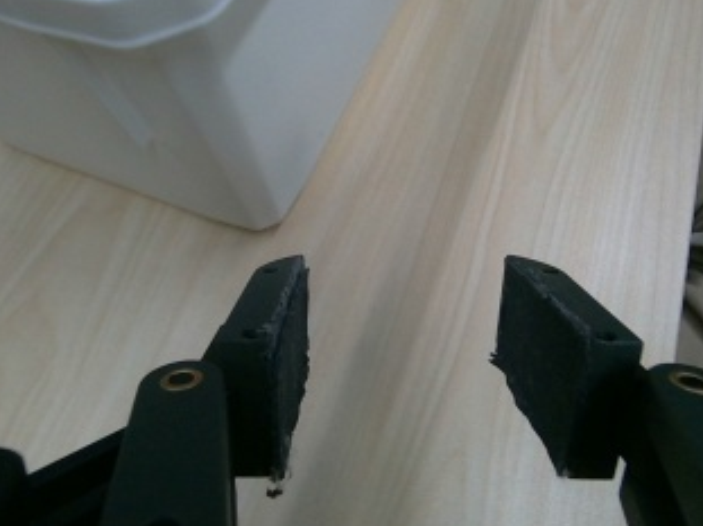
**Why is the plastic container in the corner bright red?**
It isn't red; it's whitish-grey.

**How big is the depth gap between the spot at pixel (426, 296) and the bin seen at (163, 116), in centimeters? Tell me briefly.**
Around 5.9 centimeters deeper.

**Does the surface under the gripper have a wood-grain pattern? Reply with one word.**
Yes

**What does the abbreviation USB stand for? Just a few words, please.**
Universal Serial Bus

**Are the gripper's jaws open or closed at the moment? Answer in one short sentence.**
The gripper's jaws are open.

